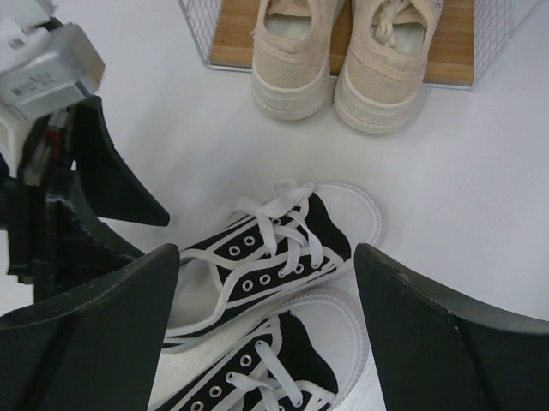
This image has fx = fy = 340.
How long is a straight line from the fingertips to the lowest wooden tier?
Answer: Roughly 34.8 centimeters
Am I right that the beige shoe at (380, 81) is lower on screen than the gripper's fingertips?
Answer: No
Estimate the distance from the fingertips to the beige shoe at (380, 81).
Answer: Roughly 20.9 centimeters
